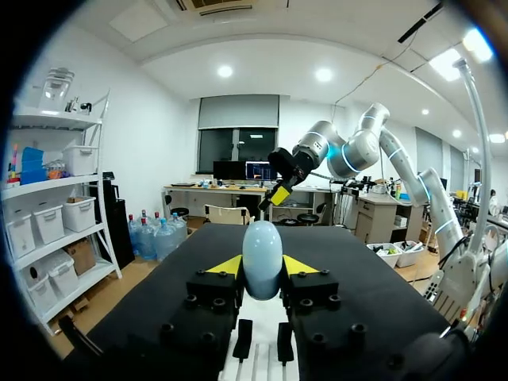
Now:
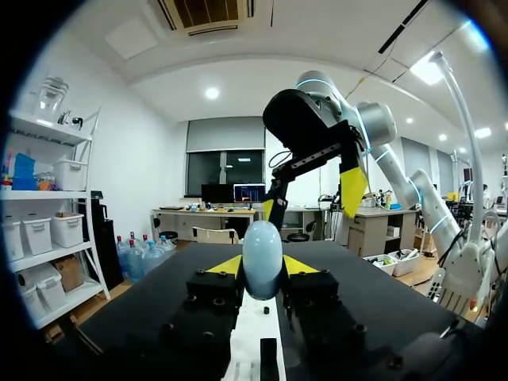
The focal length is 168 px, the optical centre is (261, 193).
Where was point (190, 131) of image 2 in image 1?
[203, 108]
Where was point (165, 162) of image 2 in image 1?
[177, 139]
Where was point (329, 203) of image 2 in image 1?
[340, 186]
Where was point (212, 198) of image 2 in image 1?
[224, 175]
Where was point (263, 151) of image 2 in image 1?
[276, 129]
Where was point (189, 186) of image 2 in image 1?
[201, 162]
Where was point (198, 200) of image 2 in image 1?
[209, 177]
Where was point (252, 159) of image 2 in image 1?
[264, 136]
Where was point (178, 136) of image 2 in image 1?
[190, 113]
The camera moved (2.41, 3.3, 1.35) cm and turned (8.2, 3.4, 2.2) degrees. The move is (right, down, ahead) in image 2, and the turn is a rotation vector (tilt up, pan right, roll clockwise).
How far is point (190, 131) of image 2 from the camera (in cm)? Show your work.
Same point in image 1: (203, 108)
Lens distortion: too large to triangulate
Depth by eye ≈ 304.5 cm
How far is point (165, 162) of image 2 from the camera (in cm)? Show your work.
Same point in image 1: (177, 139)
Lens distortion: too large to triangulate
Depth by eye ≈ 268.8 cm
